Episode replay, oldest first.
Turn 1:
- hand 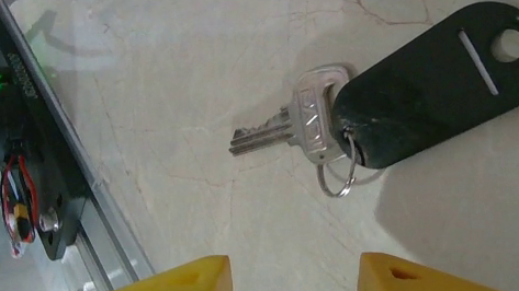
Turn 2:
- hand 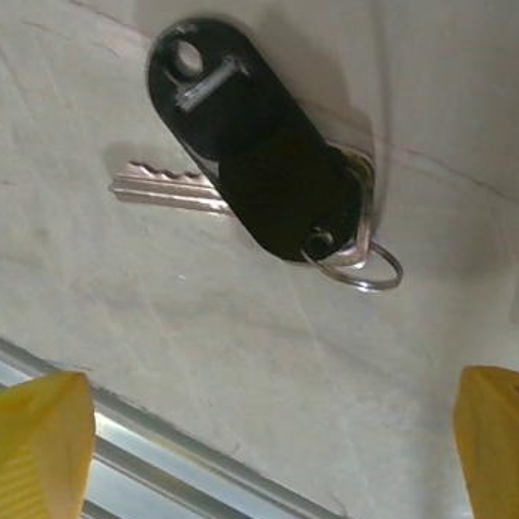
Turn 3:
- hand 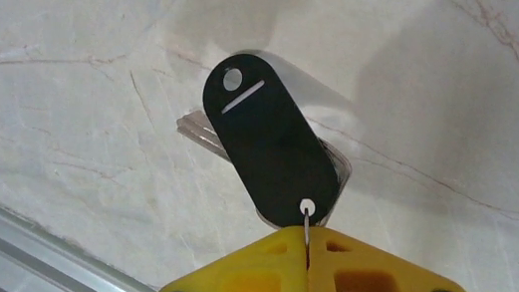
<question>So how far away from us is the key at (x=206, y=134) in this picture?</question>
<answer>4.7 inches.</answer>
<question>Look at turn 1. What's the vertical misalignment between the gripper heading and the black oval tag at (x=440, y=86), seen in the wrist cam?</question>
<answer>Up by 1.5 inches.</answer>
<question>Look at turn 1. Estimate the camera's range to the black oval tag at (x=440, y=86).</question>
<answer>3.5 inches.</answer>
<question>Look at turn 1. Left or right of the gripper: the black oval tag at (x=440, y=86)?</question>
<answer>Right.</answer>
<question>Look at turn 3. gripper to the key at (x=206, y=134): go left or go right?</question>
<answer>Left.</answer>
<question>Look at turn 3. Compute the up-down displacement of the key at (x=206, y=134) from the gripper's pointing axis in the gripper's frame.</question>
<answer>Up by 0.5 inches.</answer>
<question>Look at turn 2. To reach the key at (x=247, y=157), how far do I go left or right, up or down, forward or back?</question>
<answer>Left by 0.2 inches; up by 1.2 inches; forward by 1.1 inches.</answer>
